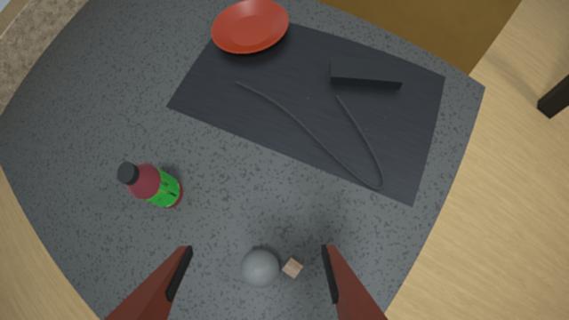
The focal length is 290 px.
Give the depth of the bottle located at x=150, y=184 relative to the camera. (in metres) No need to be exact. approximately 0.37m
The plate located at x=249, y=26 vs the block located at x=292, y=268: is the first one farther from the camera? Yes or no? yes
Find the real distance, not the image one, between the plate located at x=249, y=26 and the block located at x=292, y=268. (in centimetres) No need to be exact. approximately 48cm
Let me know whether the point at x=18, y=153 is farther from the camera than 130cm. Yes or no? no
